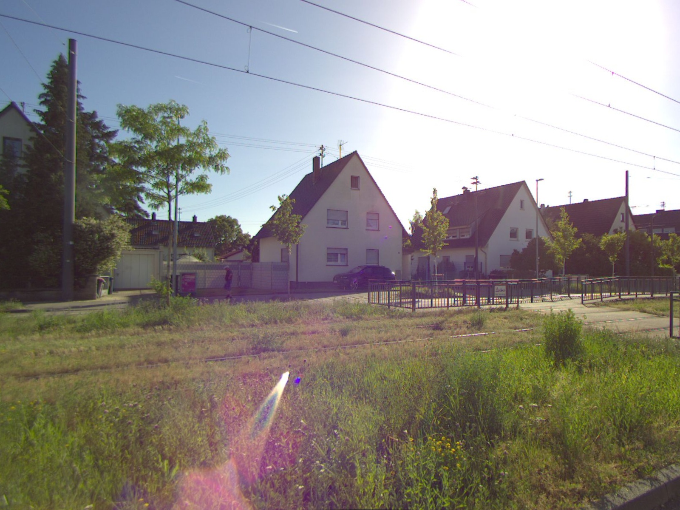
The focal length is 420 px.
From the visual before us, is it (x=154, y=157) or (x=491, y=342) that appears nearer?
(x=491, y=342)

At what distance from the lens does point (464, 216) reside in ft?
135

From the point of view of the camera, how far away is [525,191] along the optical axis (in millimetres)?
40443

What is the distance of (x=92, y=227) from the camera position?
19592mm

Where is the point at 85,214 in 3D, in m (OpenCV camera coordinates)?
(-11.72, -1.80, 20.27)

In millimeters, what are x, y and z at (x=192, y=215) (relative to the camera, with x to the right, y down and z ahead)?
(-20921, -5395, 61423)

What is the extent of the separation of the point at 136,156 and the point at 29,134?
16.3 m

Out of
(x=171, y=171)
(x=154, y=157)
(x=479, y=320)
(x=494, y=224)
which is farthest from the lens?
(x=494, y=224)

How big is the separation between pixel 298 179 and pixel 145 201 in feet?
89.5

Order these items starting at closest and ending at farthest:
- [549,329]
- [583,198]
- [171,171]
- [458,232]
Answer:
[549,329]
[171,171]
[458,232]
[583,198]

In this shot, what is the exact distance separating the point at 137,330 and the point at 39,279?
1325 centimetres

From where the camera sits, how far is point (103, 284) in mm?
22469

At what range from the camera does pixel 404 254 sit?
37739mm

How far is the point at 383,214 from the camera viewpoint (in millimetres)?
32719

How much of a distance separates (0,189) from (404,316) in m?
15.3

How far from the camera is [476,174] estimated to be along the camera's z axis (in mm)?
44920

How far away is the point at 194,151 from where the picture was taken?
13015 mm

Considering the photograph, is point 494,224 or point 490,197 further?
point 490,197

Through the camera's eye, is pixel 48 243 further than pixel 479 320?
Yes

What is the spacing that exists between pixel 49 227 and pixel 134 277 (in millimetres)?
10374

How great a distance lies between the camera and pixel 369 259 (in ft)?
106

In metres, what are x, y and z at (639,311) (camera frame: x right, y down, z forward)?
(9.68, 1.75, 12.86)

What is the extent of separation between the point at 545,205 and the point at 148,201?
55482mm
